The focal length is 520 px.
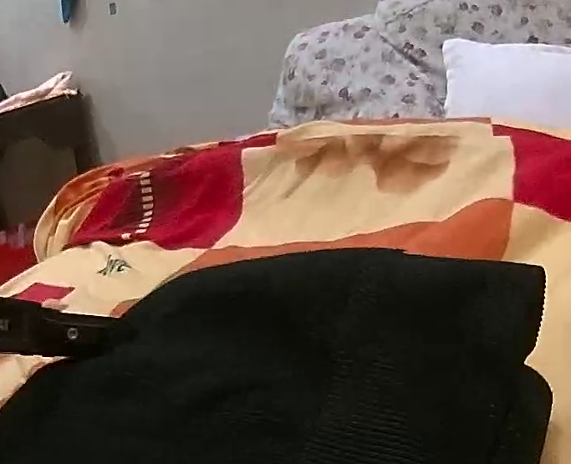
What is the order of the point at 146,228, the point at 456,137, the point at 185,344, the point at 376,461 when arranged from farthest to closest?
the point at 146,228, the point at 456,137, the point at 185,344, the point at 376,461

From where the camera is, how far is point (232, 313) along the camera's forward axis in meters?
0.189

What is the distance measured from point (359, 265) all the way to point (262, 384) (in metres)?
0.051

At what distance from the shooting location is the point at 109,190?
0.599 meters

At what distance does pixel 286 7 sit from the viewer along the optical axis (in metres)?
1.442

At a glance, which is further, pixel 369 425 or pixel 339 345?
pixel 339 345

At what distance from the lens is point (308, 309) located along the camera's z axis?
17.3 cm

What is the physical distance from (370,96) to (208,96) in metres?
0.736

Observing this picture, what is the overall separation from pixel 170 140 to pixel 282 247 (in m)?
1.463

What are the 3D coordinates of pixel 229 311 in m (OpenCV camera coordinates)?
(-0.021, 0.029, 0.190)

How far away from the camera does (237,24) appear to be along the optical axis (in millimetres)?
1525

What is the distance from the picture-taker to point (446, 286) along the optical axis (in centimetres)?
15.3

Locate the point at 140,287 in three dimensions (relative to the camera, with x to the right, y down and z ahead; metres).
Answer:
(-0.110, 0.037, 0.383)

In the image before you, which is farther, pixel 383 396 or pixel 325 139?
pixel 325 139

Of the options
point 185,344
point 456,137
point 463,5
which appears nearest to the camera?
point 185,344

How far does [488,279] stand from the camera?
0.497 feet

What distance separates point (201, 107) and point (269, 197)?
50.82 inches

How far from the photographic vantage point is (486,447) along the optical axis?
119 millimetres

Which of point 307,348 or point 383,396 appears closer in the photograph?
point 383,396

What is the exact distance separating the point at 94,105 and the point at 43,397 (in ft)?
6.159

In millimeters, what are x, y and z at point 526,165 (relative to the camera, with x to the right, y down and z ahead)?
(176, -58, 359)

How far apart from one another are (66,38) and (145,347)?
79.18 inches

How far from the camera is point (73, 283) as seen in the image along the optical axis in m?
0.430
